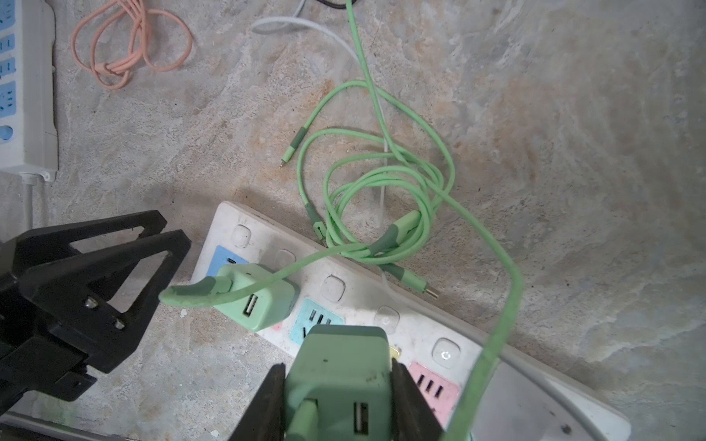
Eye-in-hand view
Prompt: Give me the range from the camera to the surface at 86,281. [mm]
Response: 141 millimeters

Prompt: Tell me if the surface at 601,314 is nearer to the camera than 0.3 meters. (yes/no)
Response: Yes

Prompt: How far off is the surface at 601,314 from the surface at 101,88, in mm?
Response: 496 millimeters

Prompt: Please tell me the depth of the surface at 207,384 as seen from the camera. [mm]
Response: 238 millimeters

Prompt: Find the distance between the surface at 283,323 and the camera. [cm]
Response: 19 centimeters

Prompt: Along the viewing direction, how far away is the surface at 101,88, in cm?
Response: 27 centimeters

